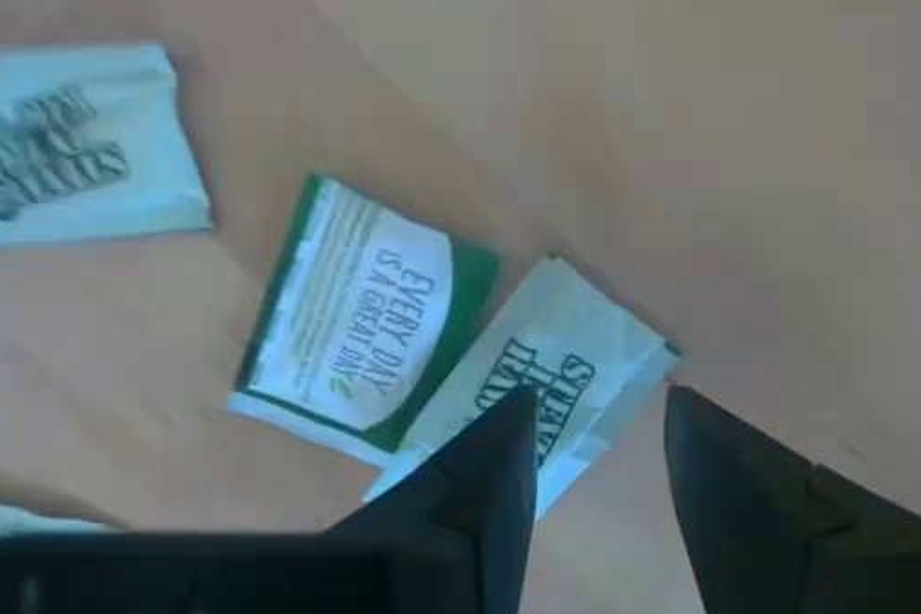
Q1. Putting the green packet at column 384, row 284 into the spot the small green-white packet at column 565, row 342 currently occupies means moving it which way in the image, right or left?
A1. Right

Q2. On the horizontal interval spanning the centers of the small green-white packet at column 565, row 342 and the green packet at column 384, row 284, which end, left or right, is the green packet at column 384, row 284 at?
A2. Left

